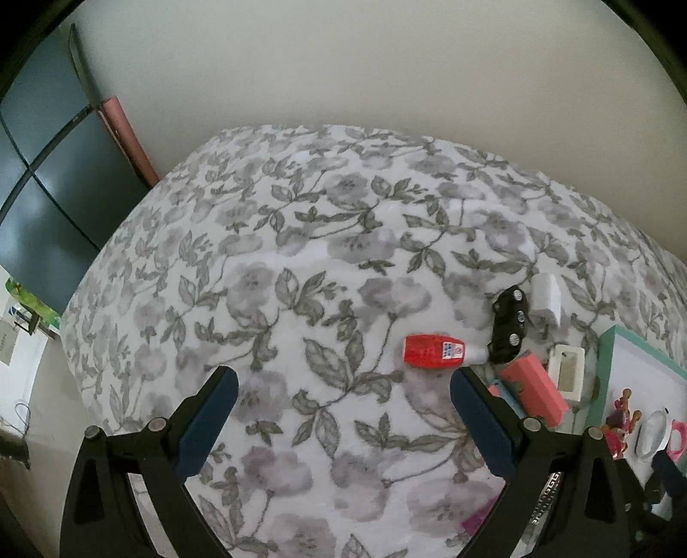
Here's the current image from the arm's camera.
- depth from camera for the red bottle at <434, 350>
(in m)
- I'd estimate 0.200 meters.
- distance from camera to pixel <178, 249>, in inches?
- Around 13.6 inches.
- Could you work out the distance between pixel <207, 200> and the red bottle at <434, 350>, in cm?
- I'd say 42.4 centimeters.
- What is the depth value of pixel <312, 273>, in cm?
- Its depth is about 27.6 centimeters.
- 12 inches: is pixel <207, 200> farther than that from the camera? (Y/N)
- Y
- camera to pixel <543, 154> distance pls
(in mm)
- The camera is 310 millimeters from pixel <543, 154>.
